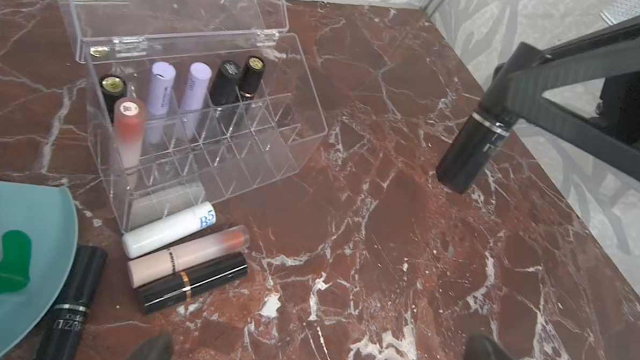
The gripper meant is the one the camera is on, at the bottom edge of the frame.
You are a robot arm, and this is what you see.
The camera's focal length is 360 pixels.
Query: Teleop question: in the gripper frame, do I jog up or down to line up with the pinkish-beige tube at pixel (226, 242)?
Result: Down.
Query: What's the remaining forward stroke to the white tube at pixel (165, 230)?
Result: Roughly 16.0 cm.
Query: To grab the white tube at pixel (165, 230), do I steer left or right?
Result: Left.
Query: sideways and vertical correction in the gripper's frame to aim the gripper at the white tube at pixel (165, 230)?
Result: Left: 11.5 cm; down: 9.0 cm.
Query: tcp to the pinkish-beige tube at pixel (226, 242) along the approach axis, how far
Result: Roughly 17.0 cm.
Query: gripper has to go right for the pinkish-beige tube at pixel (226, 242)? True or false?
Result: False.
